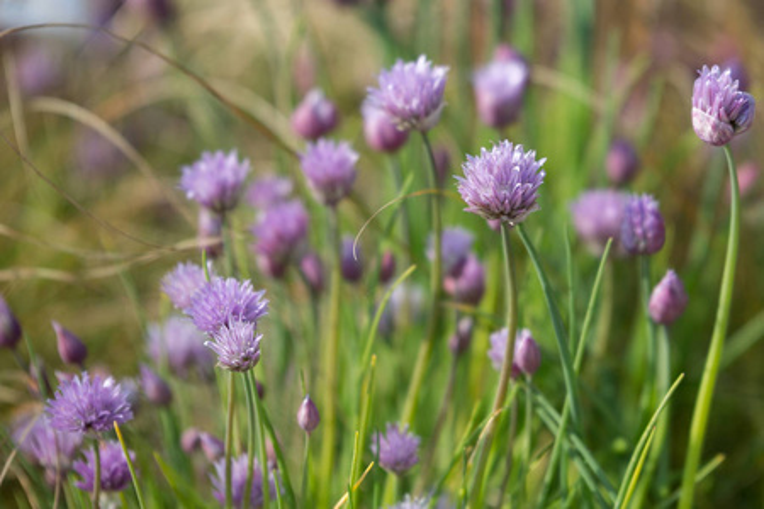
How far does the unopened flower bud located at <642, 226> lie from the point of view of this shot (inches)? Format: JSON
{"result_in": 19.8}
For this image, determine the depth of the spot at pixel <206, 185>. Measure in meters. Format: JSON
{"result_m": 0.521}
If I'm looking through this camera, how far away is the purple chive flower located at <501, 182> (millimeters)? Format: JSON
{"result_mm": 425}
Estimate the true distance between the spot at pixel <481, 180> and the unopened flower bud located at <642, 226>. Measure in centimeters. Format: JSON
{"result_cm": 10.5}
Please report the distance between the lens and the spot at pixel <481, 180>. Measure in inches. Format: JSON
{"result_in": 16.8}
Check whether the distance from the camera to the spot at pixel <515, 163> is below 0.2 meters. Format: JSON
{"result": false}
